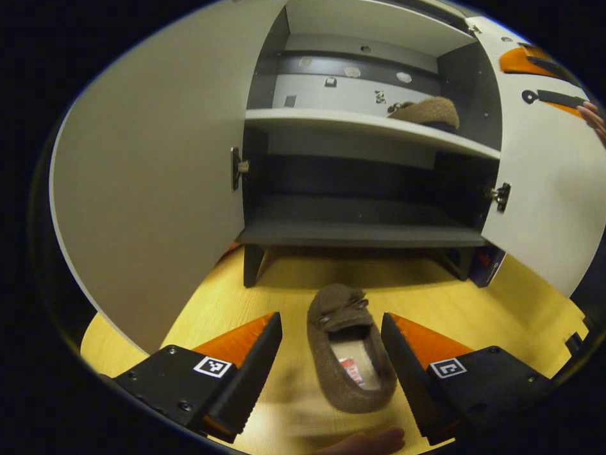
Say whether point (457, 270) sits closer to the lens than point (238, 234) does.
no
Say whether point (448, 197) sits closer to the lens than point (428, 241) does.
no
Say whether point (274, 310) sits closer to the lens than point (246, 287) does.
yes
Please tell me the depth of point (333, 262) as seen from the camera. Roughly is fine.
45 centimetres
